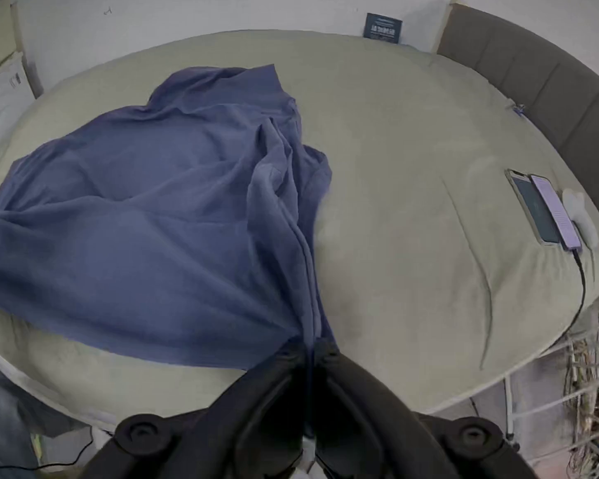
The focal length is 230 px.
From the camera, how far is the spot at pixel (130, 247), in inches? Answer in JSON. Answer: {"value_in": 6.9}
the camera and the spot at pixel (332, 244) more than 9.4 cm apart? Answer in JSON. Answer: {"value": true}
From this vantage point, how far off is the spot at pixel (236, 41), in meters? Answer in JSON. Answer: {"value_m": 0.554}
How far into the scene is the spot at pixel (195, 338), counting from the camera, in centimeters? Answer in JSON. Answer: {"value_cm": 15.5}
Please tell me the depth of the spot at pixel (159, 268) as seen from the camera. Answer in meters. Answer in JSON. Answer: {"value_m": 0.174}
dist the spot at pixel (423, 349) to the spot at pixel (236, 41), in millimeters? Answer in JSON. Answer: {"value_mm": 876}
